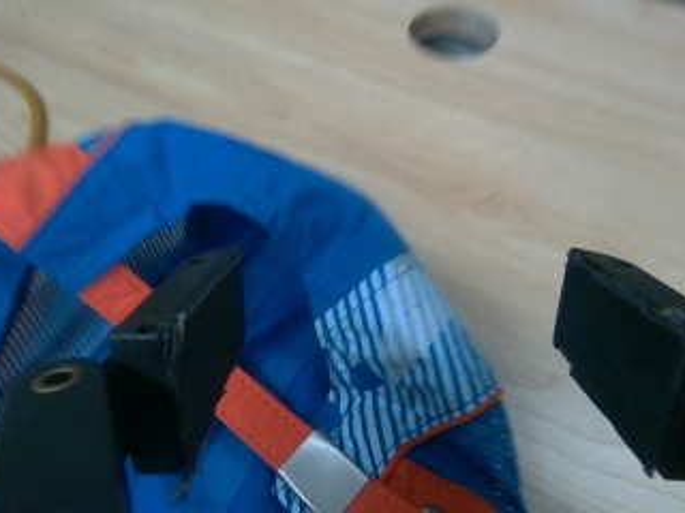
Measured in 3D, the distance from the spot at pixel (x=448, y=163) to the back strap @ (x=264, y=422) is 13.4 cm.
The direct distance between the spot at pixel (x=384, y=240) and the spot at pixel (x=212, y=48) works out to 19.1 cm.
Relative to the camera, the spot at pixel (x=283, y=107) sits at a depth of 23.1 cm.
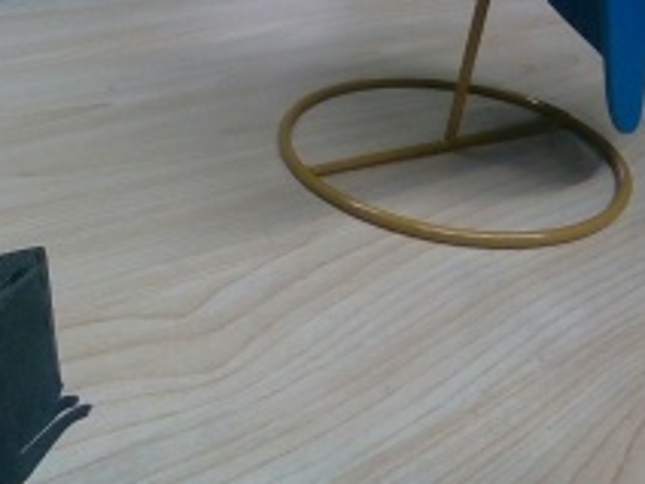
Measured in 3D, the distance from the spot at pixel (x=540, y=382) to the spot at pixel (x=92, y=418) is 12.4 cm.
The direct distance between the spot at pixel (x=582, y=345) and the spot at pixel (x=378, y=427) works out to 7.6 cm.
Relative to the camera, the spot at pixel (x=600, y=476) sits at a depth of 16.5 cm.
